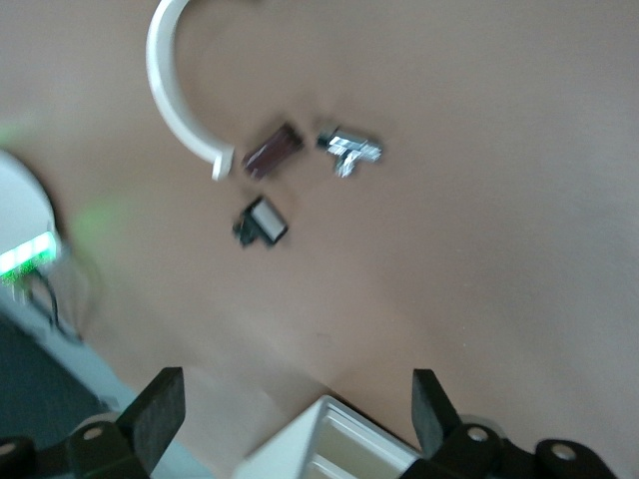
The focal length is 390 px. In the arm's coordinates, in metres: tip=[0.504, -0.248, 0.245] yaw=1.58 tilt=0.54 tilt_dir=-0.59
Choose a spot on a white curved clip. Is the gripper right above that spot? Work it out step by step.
White curved clip: at (216, 152)
Going straight down, the gripper lands at: (394, 181)
Error right in the picture ≈ -0.182 m
Error up in the picture ≈ 0.020 m
Picture right, in the arm's axes = (cos(yaw), sin(yaw)) = (cos(1.58), sin(1.58)) = (-0.009, 1.000)
Picture up, in the arm's axes = (-sin(yaw), cos(yaw)) = (-1.000, -0.009)
Move = error right × picture right + error up × picture up = -0.182 × (-0.009, 1.000) + 0.020 × (-1.000, -0.009) = (-0.018, -0.182) m
Target = tip + move = (0.504, -0.248) + (-0.018, -0.182) = (0.486, -0.430) m
Length of the move = √((-0.018)² + (-0.182)²) = 0.183 m
Lined up (within 0.02 m)? 0.183 ≥ 0.02, so no
